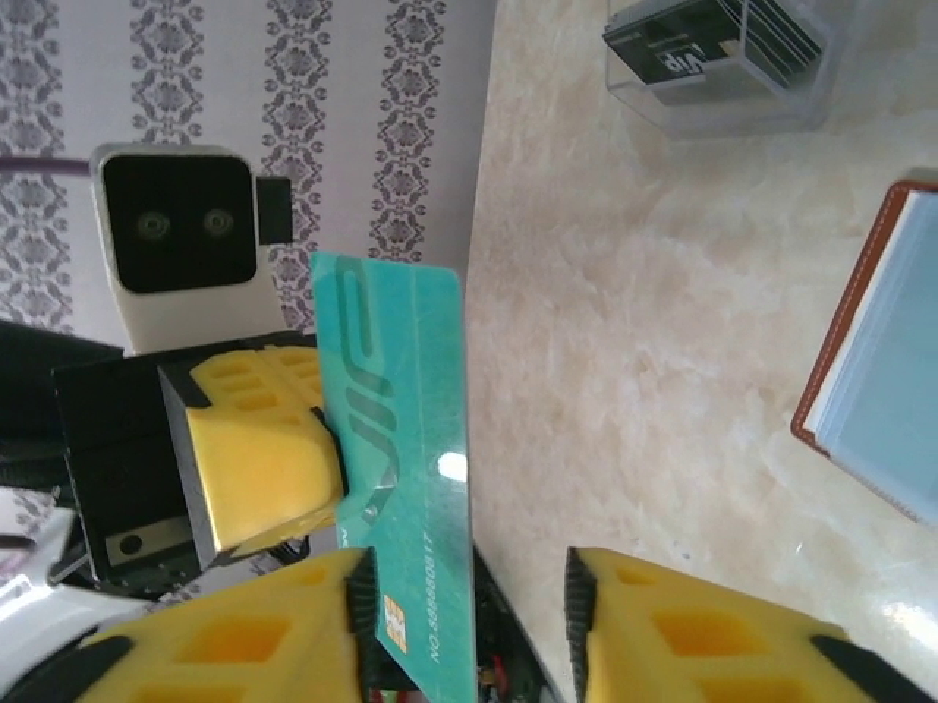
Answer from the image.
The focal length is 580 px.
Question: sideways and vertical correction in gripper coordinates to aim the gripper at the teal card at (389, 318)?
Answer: Left by 1 cm and up by 4 cm.

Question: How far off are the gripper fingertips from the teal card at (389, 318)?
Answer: 4 cm.

